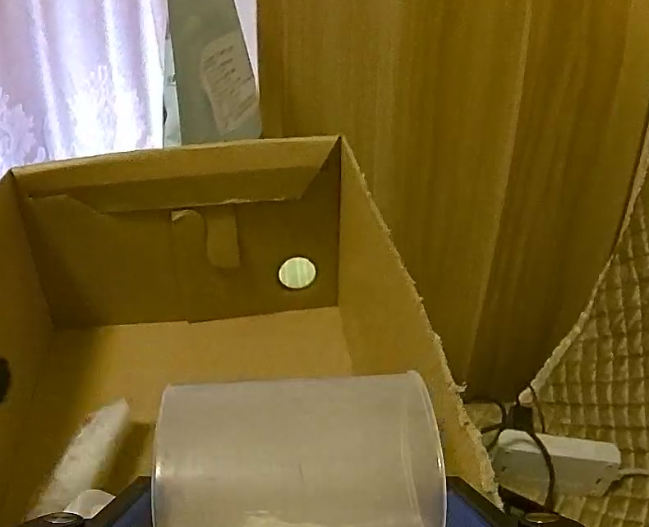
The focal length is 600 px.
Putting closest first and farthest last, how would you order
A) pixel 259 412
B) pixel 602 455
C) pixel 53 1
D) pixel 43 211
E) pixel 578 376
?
pixel 259 412 → pixel 43 211 → pixel 602 455 → pixel 578 376 → pixel 53 1

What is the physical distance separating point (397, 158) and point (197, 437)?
1.966 ft

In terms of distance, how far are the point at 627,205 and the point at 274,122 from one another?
0.501m

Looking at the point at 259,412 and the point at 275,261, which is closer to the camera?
the point at 259,412

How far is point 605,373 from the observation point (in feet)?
2.310

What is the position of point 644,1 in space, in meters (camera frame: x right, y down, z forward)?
(0.388, -0.331, 0.631)

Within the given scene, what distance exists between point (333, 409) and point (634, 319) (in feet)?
2.086

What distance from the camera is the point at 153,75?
1.374 m

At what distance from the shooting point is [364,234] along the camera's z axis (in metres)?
0.317

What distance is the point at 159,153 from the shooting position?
1.155 feet

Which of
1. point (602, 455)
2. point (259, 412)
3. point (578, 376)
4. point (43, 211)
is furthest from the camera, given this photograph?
point (578, 376)

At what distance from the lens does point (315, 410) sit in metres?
0.138

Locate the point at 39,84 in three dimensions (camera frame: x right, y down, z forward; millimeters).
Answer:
(-686, -455, 1350)

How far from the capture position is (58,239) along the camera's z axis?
37.1 cm

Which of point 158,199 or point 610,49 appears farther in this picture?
point 610,49

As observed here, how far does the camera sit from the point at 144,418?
343mm

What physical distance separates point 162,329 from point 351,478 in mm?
306

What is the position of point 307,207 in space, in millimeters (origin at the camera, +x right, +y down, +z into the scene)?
(-10, -35, 385)

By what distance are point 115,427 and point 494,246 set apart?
1.950 ft

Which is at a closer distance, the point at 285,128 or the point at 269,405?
the point at 269,405

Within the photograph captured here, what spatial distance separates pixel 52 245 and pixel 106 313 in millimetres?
64

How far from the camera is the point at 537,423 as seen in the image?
78.8 cm

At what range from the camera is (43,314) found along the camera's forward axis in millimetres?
390
